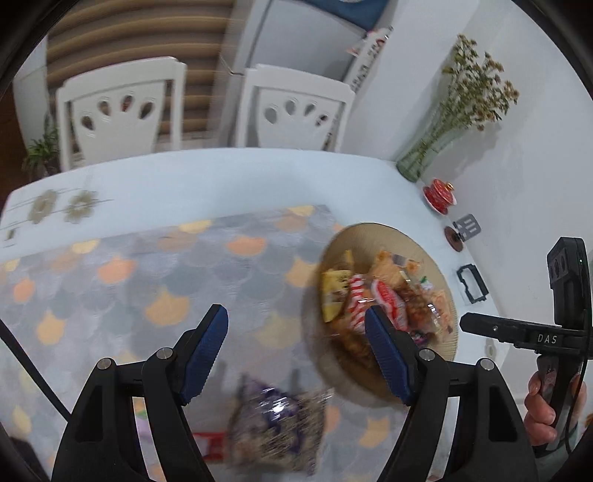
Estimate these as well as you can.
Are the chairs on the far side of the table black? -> No, the chairs on the far side of the table are white.
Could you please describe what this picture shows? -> The picture shows a black gripper positioned over a table with a patterned covering, on which there are a bowl of wrapped items and a shiny package, with chairs and a vase of dried flowers beyond.
What's the camera depth reading for the patterned mat at (155,281)? No need to be exact. -> 0.25 m
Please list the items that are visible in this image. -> The visible items include a table, a patterned covering, two chairs, a round bowl of packaged items, a shiny wrapped package, a glass vase of dried flowers, a small red object, a hand holding a black device, and black gripper jaws with blue pads.
